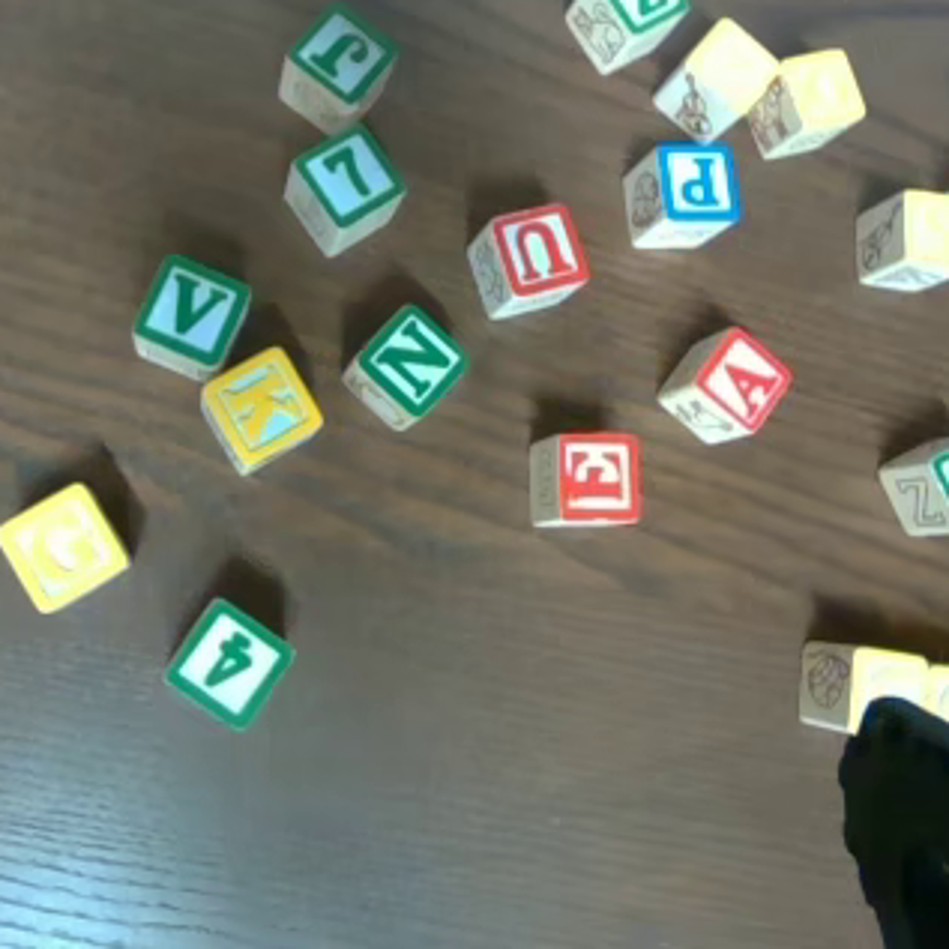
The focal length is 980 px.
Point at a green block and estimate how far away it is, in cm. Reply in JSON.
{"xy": [232, 663], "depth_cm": 30.0}
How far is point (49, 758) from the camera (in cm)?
31.4
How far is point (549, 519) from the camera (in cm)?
34.0
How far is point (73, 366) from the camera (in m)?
0.336
